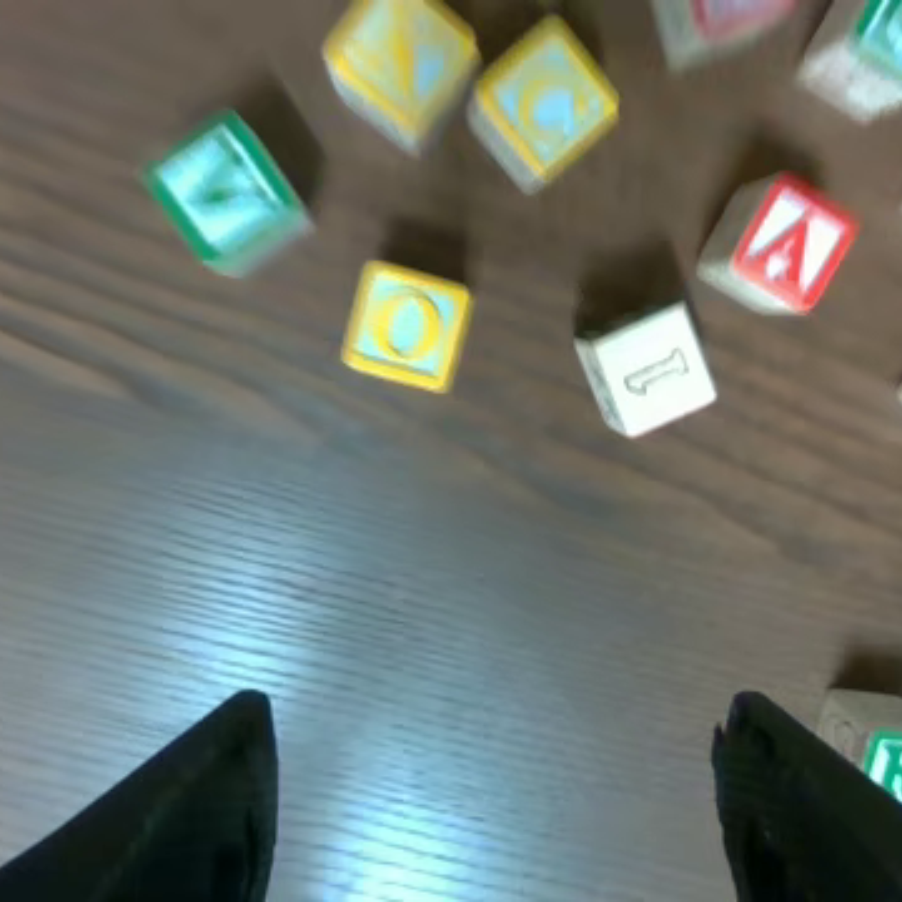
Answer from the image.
To tow the green-marked cube at (219, 186) further from the centre of the photo, which side of it should the rope be tied to, left or right?

left

Rotate this picture by 180°. Which side is the red-lettered block at (780, 239) on relative to the yellow-faced cube at (414, 309), right or left?

left

If the yellow-faced cube at (414, 309) were nudged slightly leftward in the image, would it get farther sideways from the green-marked cube at (219, 186)?

no

